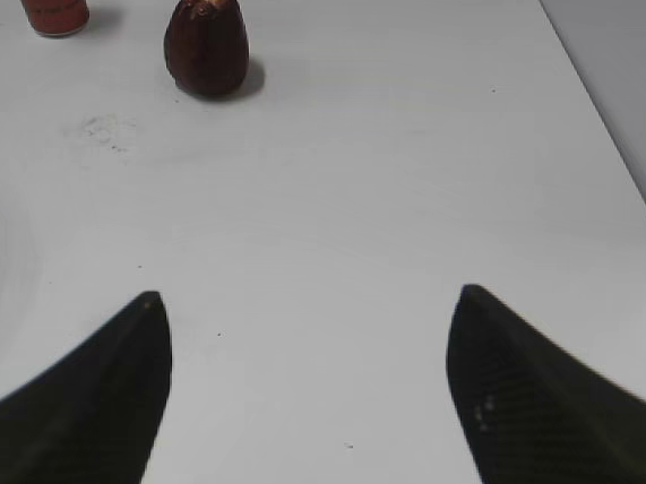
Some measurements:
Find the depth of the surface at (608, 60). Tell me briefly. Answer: The depth of the surface at (608, 60) is 458 mm.
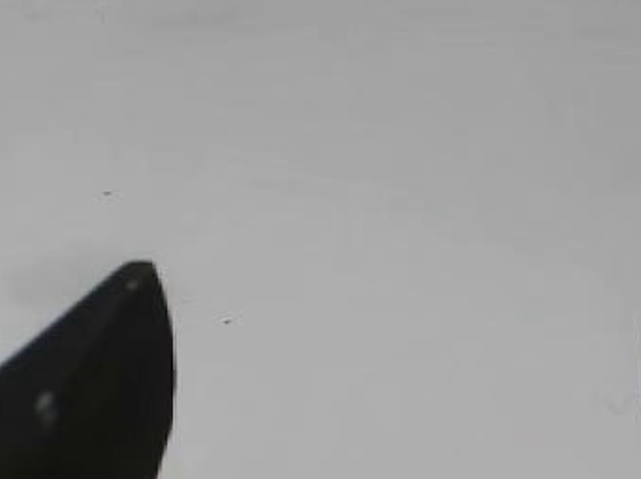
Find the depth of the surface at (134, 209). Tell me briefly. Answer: The depth of the surface at (134, 209) is 375 mm.
